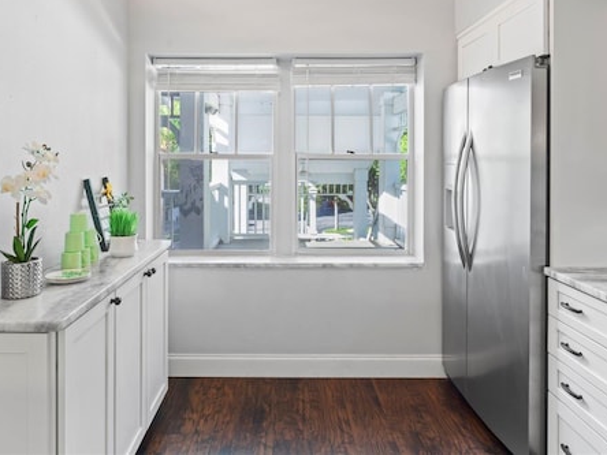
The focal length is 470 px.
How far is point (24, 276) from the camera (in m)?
1.607
